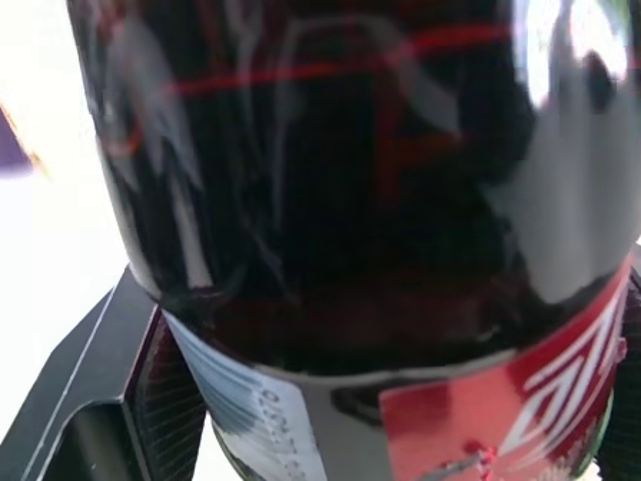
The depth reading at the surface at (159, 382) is 2.5 inches.
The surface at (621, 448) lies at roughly 2.8 inches from the camera.
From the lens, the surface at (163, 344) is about 2.6 inches away.
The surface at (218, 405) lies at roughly 2.4 inches from the camera.
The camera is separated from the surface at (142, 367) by 2.4 inches.
